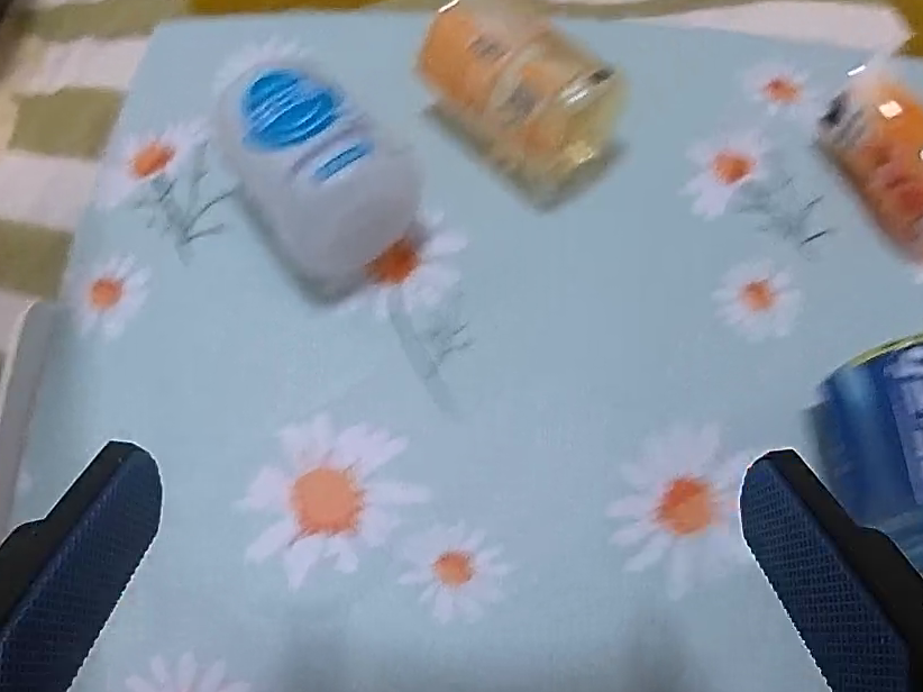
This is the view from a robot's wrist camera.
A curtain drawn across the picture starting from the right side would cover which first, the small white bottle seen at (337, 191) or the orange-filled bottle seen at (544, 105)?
the orange-filled bottle
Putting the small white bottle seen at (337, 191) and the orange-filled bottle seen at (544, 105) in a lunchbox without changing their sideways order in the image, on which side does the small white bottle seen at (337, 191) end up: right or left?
left
